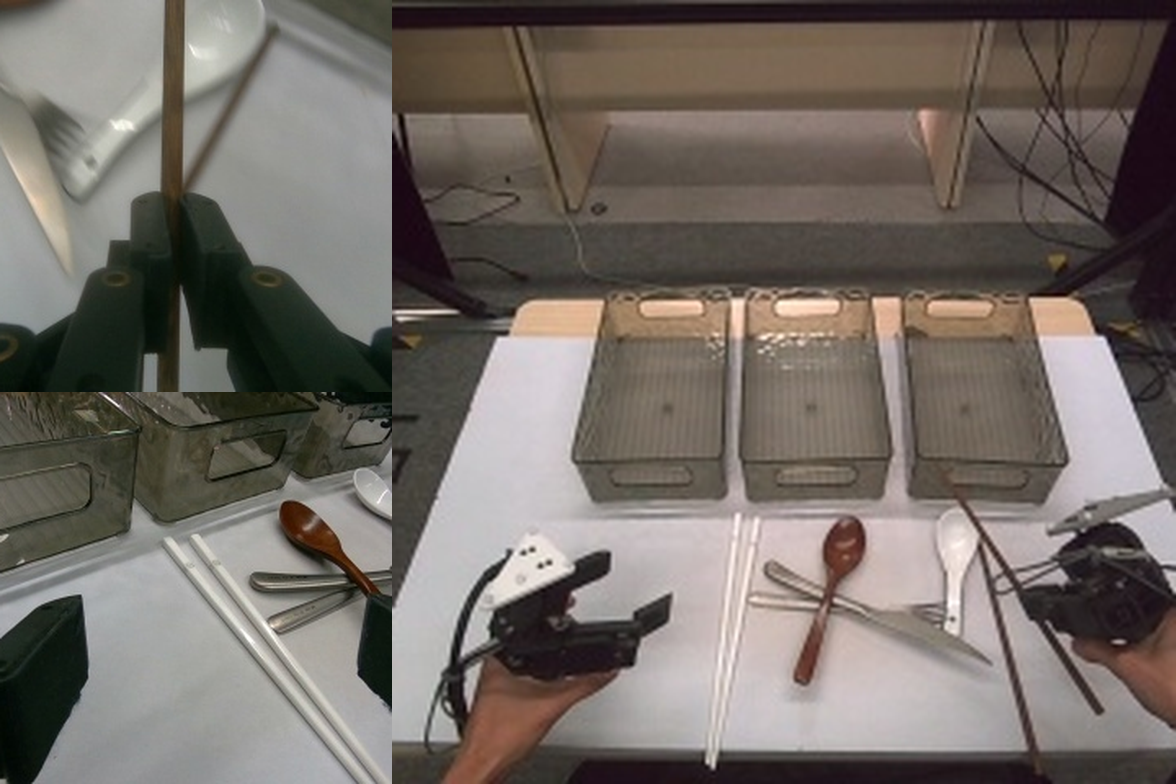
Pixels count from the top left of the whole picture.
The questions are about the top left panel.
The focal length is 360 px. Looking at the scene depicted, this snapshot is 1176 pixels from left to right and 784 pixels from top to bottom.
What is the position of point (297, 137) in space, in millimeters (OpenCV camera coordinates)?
(51, -29, 190)

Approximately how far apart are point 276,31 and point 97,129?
0.111 m

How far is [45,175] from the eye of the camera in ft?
0.521

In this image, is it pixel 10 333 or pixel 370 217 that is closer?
pixel 10 333

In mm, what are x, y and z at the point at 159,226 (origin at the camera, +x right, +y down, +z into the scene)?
(-9, 7, 81)

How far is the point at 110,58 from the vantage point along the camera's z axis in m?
0.194

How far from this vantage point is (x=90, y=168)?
0.175 m

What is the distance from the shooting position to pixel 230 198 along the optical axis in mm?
182

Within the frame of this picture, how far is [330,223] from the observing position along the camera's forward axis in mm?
182

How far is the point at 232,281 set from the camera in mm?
73

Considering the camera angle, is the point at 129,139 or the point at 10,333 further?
the point at 129,139

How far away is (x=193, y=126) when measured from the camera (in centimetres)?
18.8

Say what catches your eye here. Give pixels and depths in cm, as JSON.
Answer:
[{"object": "white spoon", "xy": [219, 46], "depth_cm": 18.4}, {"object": "knife", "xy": [17, 137], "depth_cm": 16.4}, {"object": "fork", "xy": [58, 132], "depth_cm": 18.0}, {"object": "brown chopstick", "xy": [170, 98], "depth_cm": 9.0}]

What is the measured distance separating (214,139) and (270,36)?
0.218ft

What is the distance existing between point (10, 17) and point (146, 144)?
116 millimetres

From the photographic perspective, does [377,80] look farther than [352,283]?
Yes

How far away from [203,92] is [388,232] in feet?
0.369

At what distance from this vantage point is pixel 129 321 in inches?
2.18
